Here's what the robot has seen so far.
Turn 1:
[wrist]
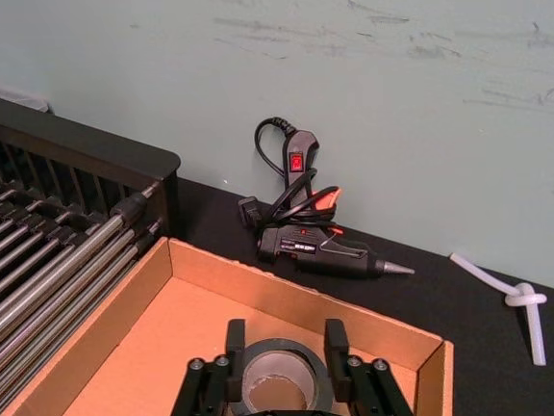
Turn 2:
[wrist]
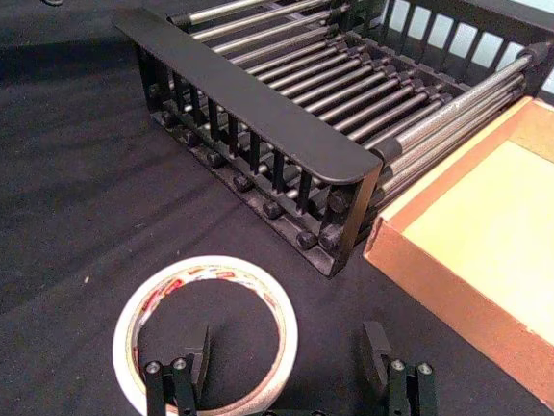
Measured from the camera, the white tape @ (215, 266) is 8.7 inches away.
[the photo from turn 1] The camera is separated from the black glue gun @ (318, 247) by 11.6 inches.
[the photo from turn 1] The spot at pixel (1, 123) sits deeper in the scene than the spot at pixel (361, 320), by 1.6 inches.
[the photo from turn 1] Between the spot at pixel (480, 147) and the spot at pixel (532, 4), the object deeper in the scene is the spot at pixel (480, 147).
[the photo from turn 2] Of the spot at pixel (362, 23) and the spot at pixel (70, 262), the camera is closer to the spot at pixel (70, 262).
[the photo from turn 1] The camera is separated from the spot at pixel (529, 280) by 12.4 inches.
